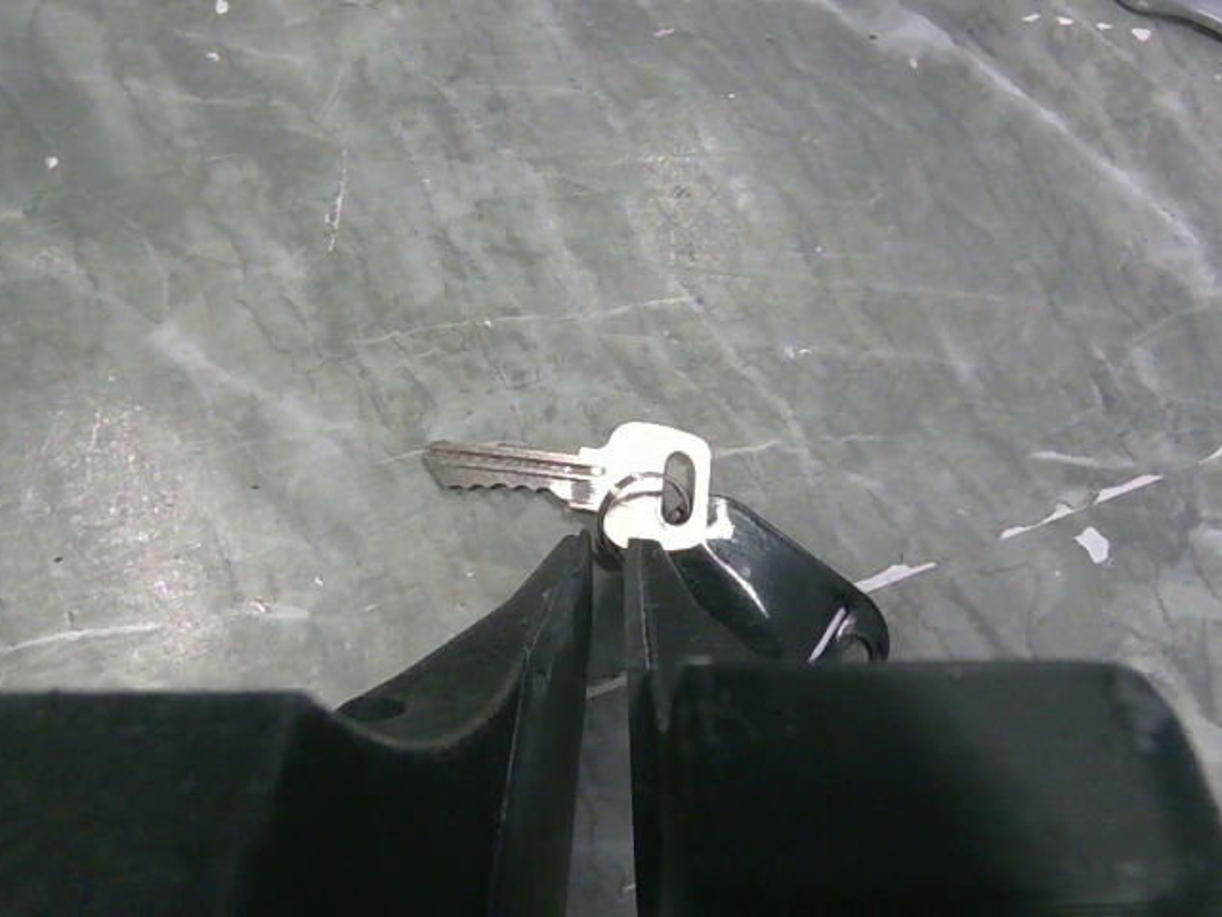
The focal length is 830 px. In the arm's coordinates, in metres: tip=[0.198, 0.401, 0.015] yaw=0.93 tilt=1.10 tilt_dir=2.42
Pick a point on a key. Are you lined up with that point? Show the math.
Key: at (625, 467)
Going straight down, the gripper lands at: (607, 562)
Gap right in the picture ≈ 0.002 m
Gap up in the picture ≈ 0.018 m
Picture right, in the arm's axes = (cos(yaw), sin(yaw)) = (cos(0.93), sin(0.93)) = (0.598, 0.802)
Picture up, in the arm's axes = (-sin(yaw), cos(yaw)) = (-0.802, 0.598)
Move = gap right × picture right + gap up × picture up = 0.002 × (0.598, 0.802) + 0.018 × (-0.802, 0.598) = (-0.013, 0.012) m
Goal = tip + move = (0.198, 0.401) + (-0.013, 0.012) = (0.185, 0.413) m
Length of the move = √((-0.013)² + 0.012²) = 0.018 m
Lined up (within 0.02 m)? 0.018 < 0.02, so yes
